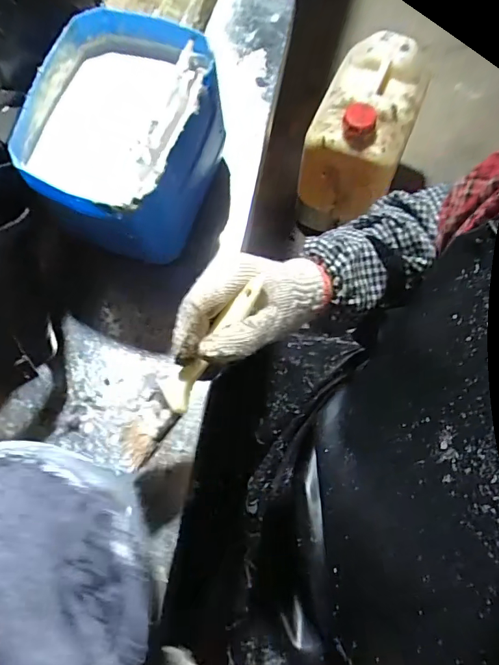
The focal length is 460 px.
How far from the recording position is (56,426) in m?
0.431

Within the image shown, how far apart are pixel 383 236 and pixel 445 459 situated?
0.704 ft

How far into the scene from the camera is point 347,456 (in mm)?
358

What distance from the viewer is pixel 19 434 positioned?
432mm

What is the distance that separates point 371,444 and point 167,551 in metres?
0.200

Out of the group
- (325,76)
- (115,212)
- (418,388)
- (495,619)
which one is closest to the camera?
(495,619)

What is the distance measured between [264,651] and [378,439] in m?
0.354

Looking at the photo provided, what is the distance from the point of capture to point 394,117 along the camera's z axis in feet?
3.322

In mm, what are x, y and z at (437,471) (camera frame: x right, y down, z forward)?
(115, 85, 280)

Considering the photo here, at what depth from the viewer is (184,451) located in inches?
16.56

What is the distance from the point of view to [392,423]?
0.329 metres

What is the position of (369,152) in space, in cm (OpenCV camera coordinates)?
(26.2, -39.3, 100.5)

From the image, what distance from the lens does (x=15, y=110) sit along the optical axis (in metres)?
0.382

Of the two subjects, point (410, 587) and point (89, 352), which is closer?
point (410, 587)

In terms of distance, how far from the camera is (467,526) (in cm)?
24.9

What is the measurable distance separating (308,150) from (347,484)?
0.860 meters

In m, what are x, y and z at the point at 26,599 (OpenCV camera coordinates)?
(-0.159, 0.190, 0.327)

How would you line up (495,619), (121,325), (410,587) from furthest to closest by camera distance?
1. (121,325)
2. (410,587)
3. (495,619)

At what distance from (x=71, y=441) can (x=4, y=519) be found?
92 mm

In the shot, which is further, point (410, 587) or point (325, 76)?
point (325, 76)

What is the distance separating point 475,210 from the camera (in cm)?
39.8

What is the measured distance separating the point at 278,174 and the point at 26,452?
1.434 meters
